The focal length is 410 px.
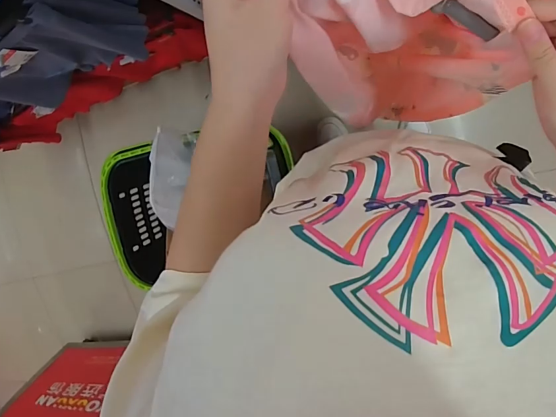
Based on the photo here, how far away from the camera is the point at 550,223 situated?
0.588ft

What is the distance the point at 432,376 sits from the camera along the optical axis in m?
0.145

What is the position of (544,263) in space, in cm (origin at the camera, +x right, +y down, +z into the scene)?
(12.7, 2.8, 16.4)

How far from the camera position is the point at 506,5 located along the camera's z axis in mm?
191

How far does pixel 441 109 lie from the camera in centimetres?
48.6

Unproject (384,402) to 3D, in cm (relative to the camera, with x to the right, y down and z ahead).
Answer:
(3.8, 7.6, 14.0)

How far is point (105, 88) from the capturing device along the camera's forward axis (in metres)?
1.148

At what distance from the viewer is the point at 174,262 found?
0.309 m

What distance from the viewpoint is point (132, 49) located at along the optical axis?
72.2cm

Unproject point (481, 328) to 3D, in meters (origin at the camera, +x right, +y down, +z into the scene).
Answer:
(0.086, 0.053, 0.154)

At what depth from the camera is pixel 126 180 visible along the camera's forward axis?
1072 mm

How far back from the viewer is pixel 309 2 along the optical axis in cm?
22.4
